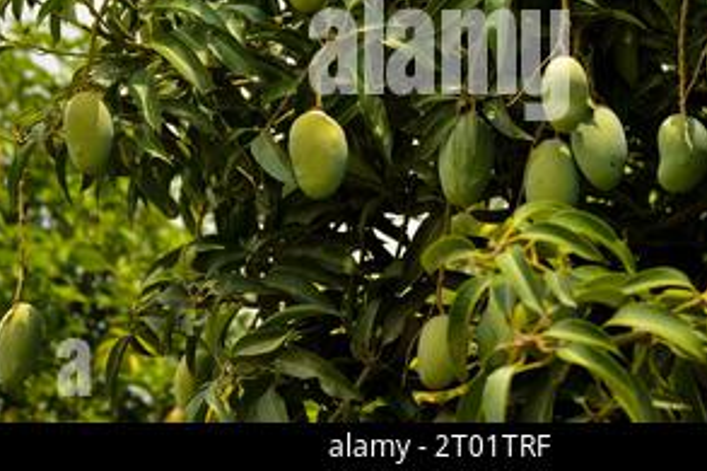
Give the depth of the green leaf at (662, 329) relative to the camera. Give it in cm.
295 centimetres
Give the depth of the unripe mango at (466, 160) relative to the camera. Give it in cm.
338 centimetres
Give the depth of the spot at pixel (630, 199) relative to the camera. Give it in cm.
358 centimetres
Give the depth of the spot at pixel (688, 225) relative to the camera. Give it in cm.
359 centimetres
